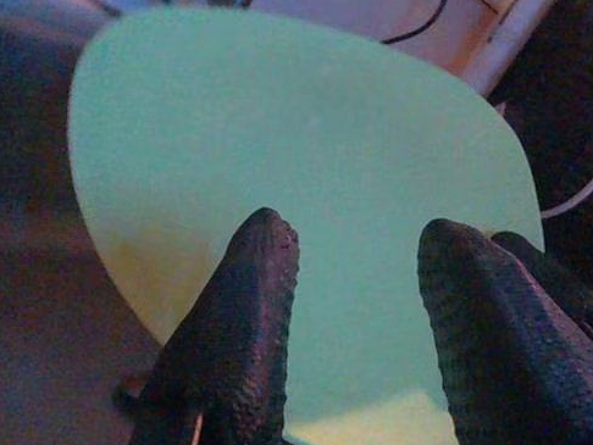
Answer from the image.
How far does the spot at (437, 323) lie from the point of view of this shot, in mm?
88 mm

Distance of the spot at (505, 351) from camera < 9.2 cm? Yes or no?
Yes

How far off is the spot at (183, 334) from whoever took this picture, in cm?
6.8 cm

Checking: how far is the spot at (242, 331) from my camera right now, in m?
0.066 m

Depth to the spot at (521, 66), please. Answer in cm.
54.0 cm

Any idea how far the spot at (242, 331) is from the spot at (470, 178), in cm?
21.1 cm

